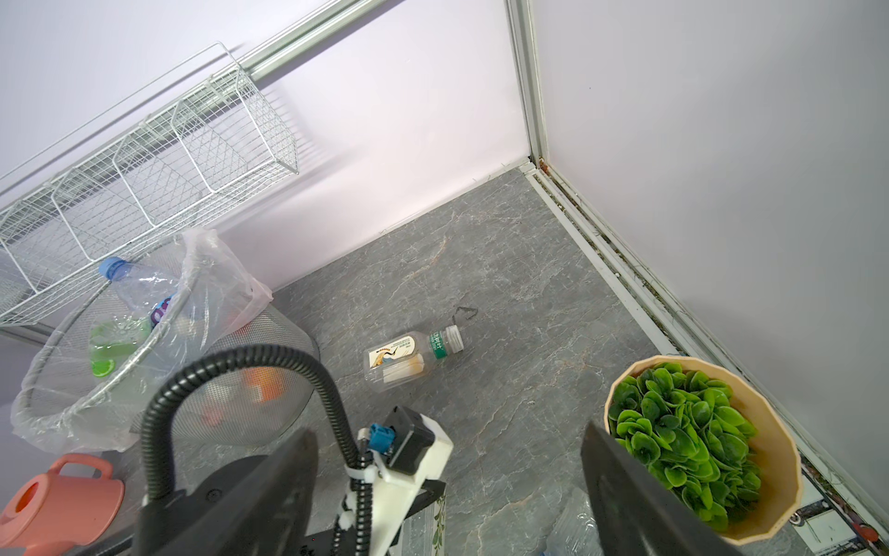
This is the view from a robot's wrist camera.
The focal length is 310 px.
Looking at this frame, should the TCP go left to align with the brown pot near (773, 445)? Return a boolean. false
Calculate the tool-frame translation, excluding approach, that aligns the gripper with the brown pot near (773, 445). 27.1 cm to the right, then 15.2 cm down
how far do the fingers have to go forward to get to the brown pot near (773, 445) approximately 10.5 cm
